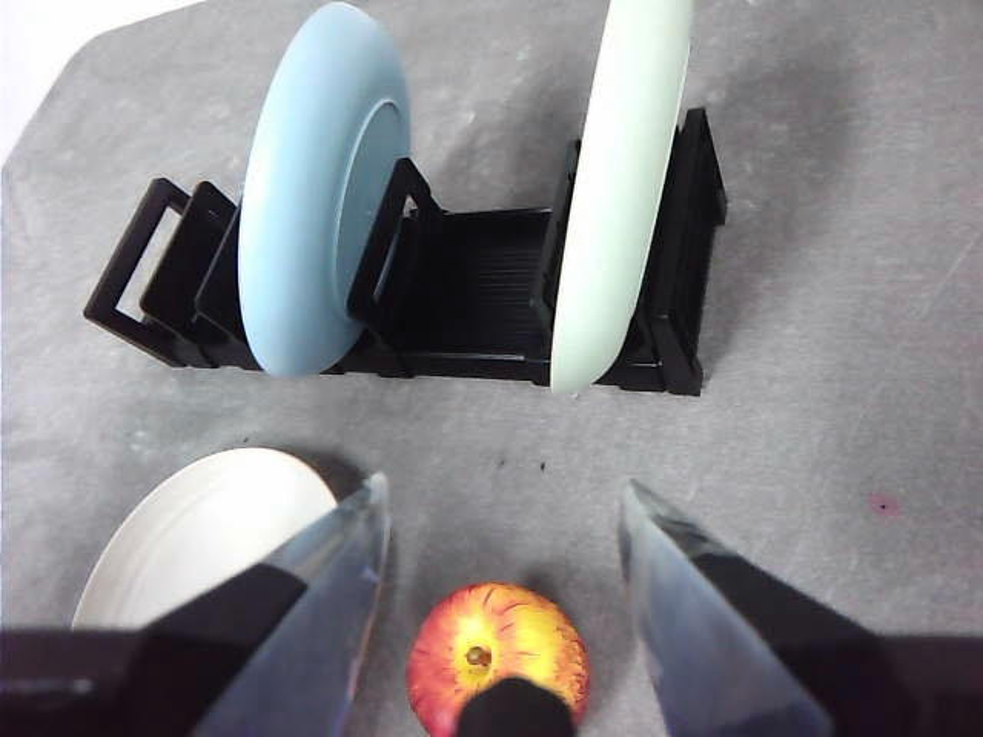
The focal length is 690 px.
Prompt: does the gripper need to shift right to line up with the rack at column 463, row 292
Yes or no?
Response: No

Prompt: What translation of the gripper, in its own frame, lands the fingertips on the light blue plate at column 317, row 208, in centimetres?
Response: Left: 8.0 cm / up: 2.8 cm / forward: 19.0 cm

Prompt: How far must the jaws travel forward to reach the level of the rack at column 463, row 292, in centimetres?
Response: Roughly 31.3 cm

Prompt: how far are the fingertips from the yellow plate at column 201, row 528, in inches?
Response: Roughly 14.5 in

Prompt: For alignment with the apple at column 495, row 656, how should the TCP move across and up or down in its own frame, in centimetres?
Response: Left: 0.3 cm / down: 13.5 cm

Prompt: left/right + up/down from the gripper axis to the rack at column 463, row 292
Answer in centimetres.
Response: Left: 2.5 cm / down: 4.3 cm

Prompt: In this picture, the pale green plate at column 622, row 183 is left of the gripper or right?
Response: Right

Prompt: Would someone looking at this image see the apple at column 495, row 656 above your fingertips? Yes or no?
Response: No

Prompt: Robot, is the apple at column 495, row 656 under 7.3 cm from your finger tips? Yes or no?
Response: No

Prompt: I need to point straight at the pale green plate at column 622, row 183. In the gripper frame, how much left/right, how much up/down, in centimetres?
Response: Right: 3.8 cm / up: 4.7 cm

